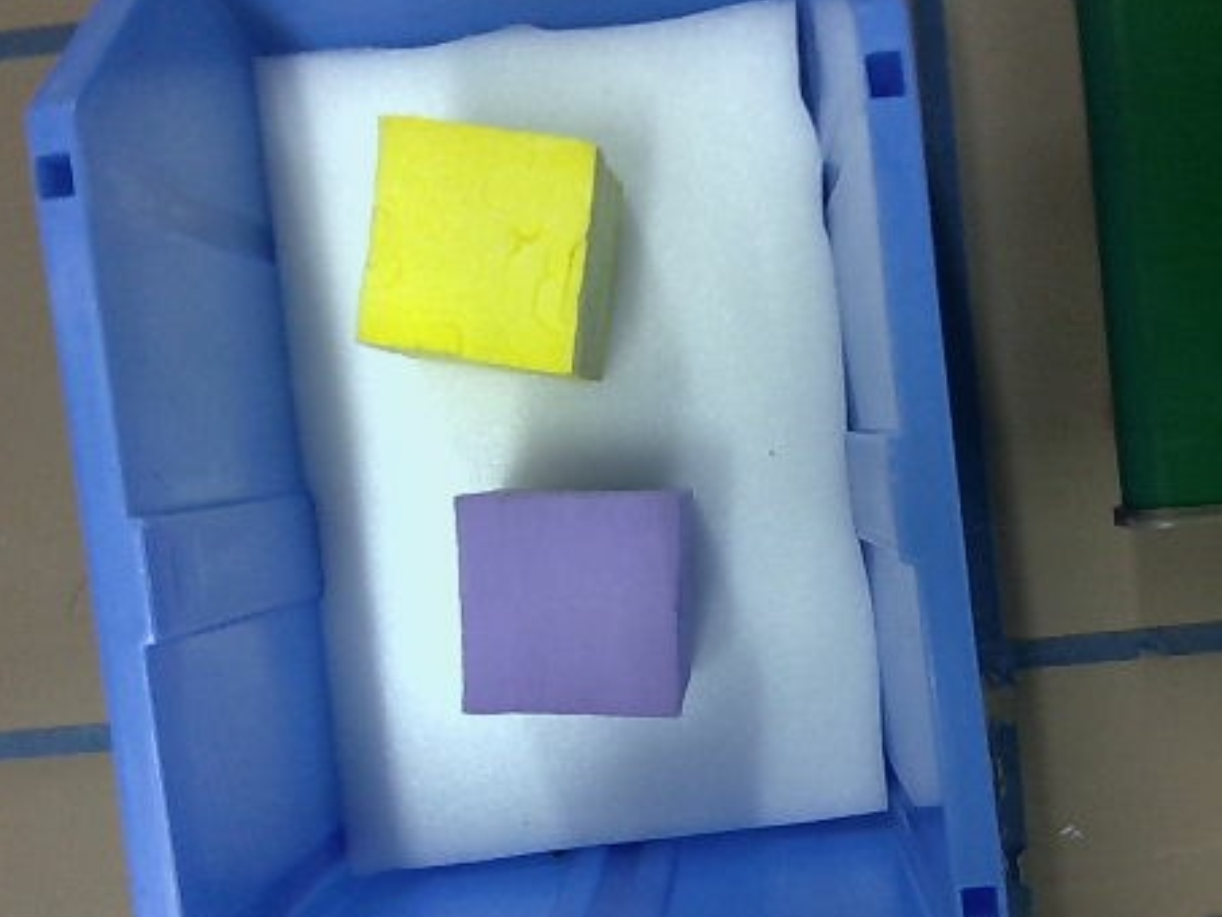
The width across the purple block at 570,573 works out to 2.3 inches.
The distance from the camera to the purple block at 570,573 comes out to 13.0 inches.
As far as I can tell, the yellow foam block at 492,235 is 12.9 inches from the camera.
